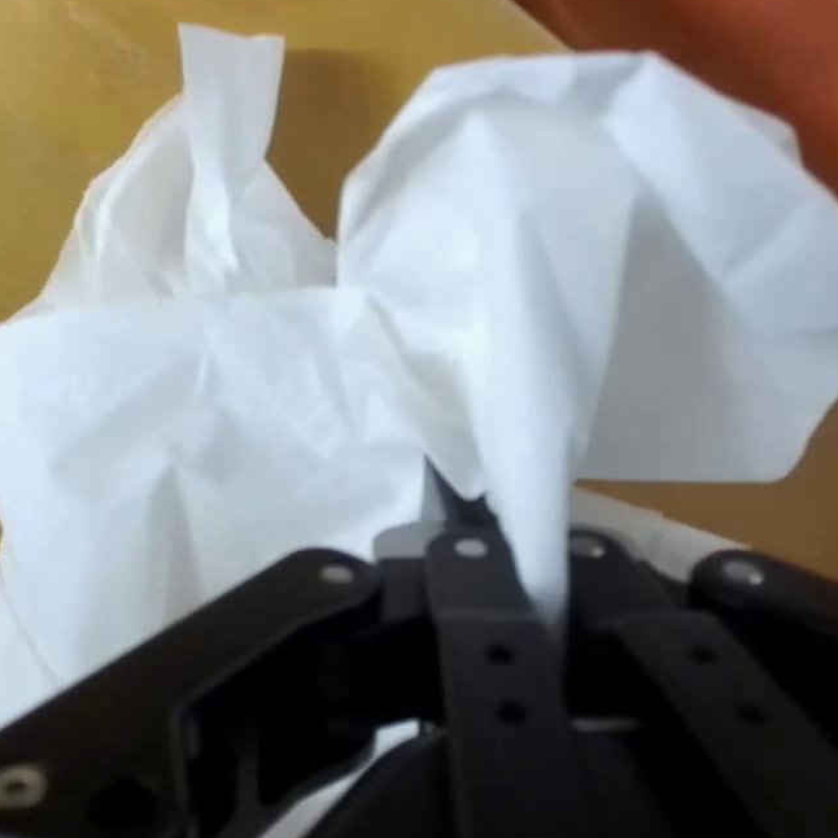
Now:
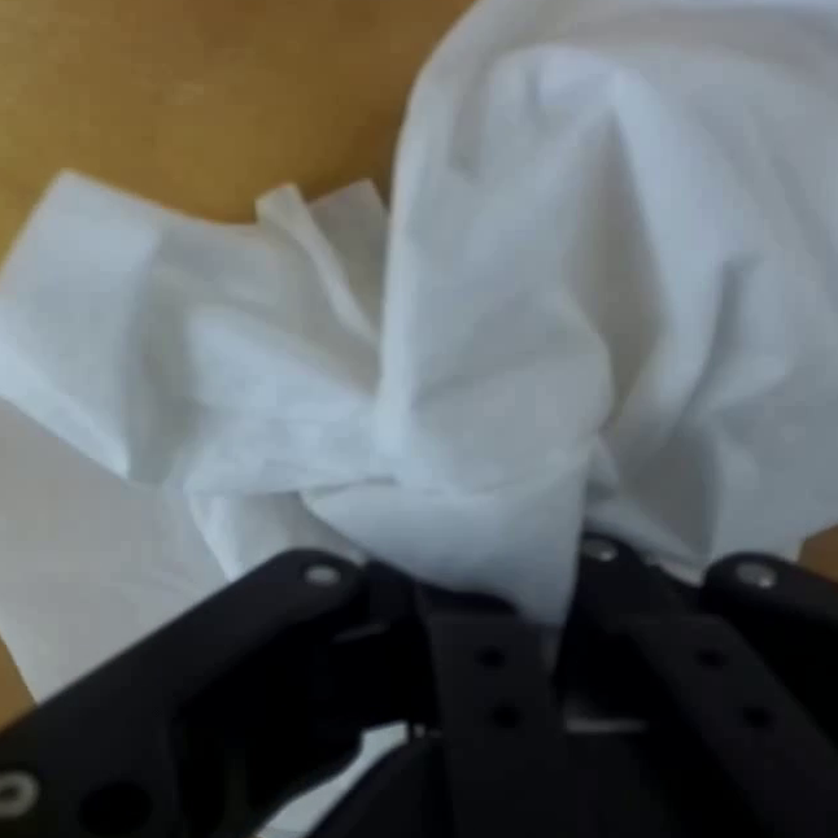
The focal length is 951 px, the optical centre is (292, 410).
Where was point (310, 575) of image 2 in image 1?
on the gripper
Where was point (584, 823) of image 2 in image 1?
on the gripper
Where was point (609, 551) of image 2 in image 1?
on the gripper
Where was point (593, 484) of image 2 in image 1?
moved
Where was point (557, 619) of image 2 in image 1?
on the gripper
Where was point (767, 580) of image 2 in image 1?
on the gripper
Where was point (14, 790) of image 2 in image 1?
on the gripper
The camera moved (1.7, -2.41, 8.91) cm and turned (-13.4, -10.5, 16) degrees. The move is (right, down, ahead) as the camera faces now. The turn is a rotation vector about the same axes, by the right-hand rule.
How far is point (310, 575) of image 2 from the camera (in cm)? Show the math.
In image 1: it moves with the camera, so can't triangulate
Estimated depth ≈ 11.9 cm
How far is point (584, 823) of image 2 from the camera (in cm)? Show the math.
In image 1: it moves with the camera, so can't triangulate
Estimated depth ≈ 7.4 cm
